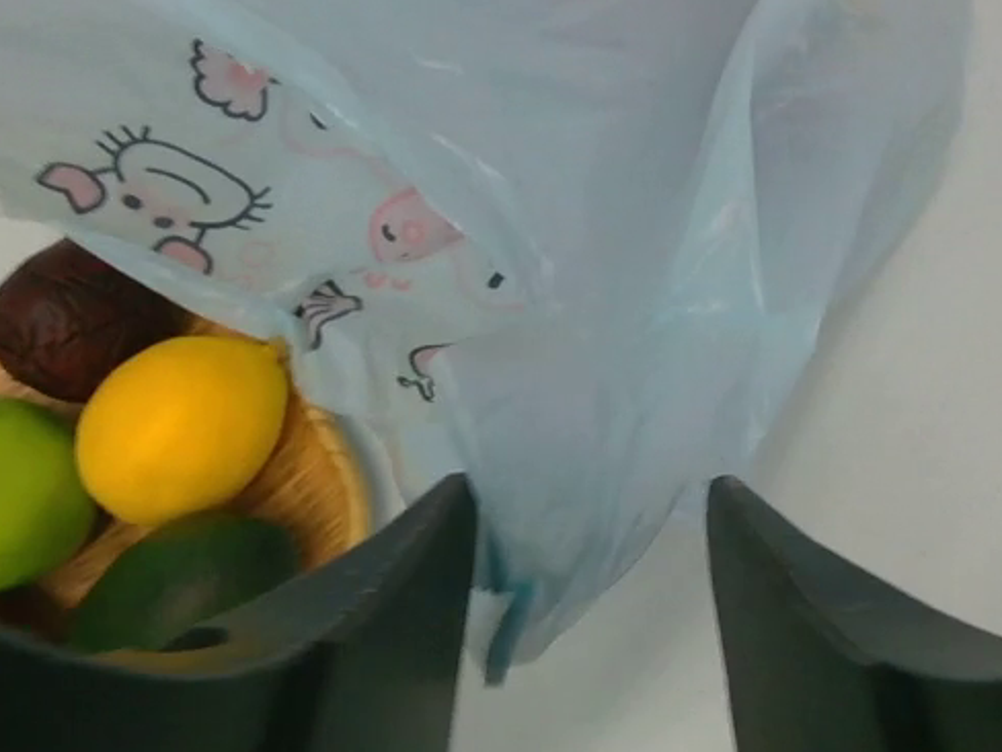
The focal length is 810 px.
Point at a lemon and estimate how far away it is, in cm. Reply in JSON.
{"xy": [181, 426], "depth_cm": 30.0}
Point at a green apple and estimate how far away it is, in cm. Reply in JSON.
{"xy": [11, 506], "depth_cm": 29.1}
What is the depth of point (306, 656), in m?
0.069
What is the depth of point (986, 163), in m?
0.405
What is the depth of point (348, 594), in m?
0.090
